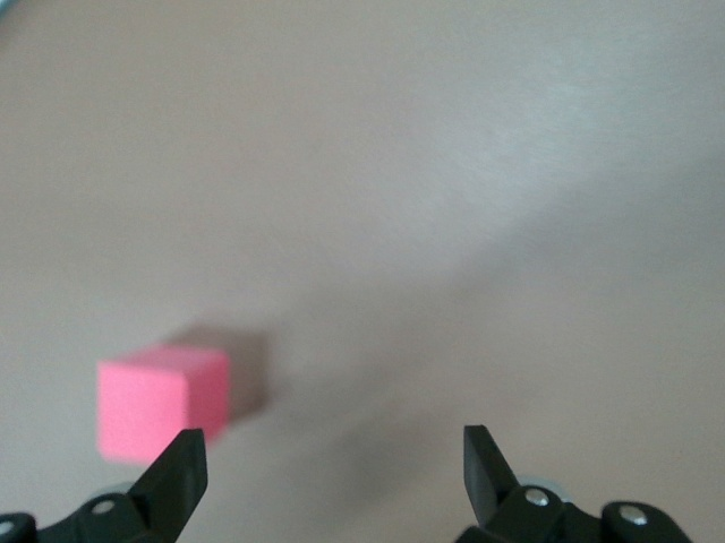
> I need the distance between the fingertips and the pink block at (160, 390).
The straight-line distance between the gripper tips and the pink block at (160, 390) is 15.8 cm.
